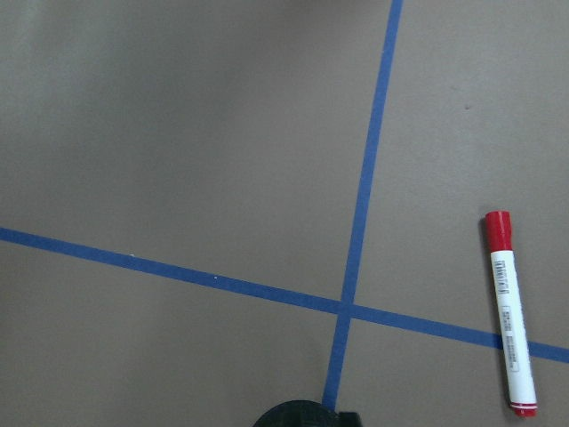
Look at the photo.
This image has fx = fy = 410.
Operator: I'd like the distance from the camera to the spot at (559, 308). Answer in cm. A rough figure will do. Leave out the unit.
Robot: 30
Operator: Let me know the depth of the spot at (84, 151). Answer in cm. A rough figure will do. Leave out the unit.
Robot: 35
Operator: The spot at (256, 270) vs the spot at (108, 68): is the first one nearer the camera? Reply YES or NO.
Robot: YES
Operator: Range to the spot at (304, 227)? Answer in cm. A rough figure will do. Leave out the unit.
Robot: 33
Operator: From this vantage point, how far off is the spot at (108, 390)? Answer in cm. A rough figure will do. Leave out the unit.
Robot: 30
